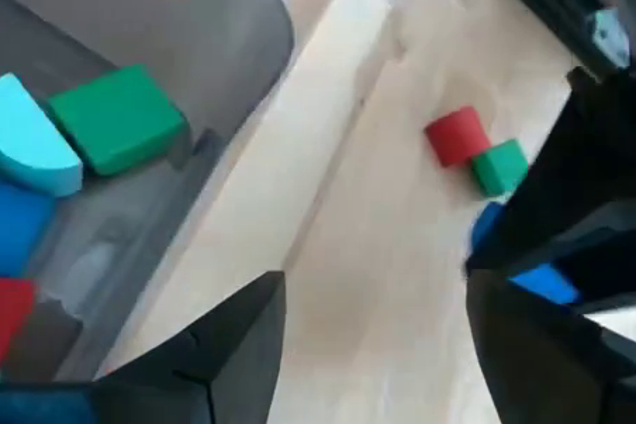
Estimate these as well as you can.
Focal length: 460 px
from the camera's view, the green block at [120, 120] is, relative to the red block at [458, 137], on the left.
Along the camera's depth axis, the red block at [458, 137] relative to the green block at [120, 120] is farther.
